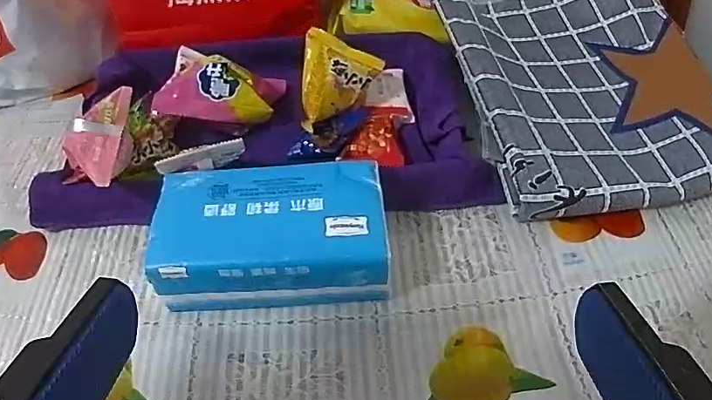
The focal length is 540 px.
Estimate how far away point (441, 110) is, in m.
0.45
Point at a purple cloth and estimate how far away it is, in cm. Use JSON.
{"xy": [445, 174], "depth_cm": 39.8}
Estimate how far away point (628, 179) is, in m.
0.39
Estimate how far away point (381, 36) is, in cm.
55.2
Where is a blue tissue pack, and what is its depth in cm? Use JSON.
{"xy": [276, 233], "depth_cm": 32.5}
